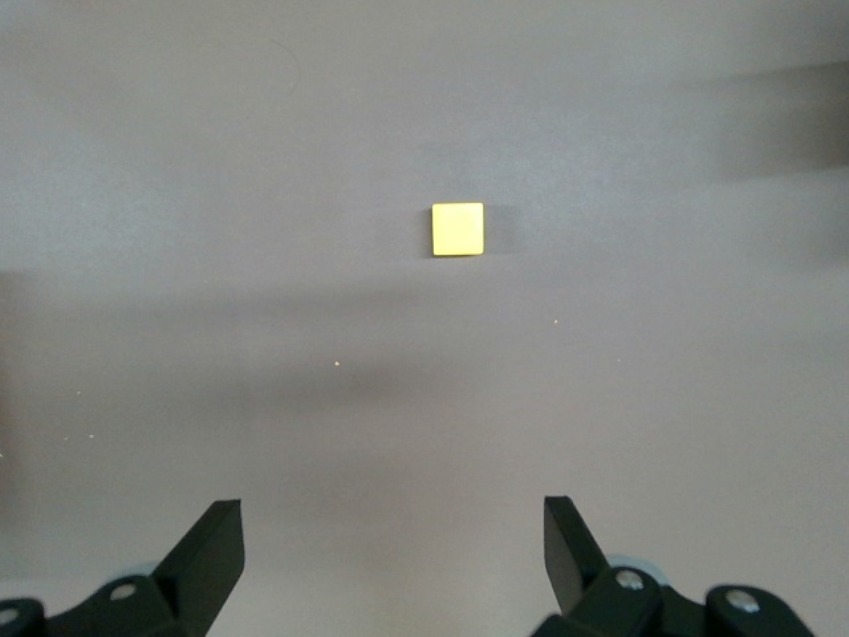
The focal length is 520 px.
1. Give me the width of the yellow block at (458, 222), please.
49 mm.
